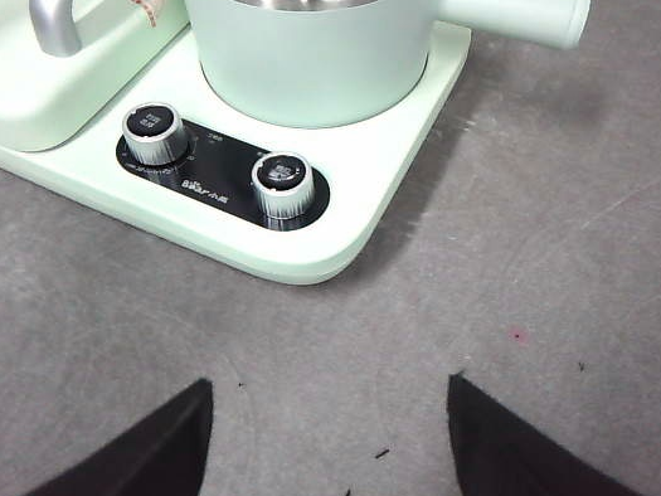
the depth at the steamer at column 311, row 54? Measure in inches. It's roughly 12.1 inches from the lens.
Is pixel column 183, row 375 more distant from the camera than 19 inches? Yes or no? No.
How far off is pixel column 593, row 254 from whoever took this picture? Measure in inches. Approximately 14.4 inches.
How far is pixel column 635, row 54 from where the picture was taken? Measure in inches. Estimated at 18.7 inches.
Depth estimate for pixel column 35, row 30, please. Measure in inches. Roughly 13.0 inches.
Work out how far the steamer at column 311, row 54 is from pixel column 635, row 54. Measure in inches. About 12.5 inches.
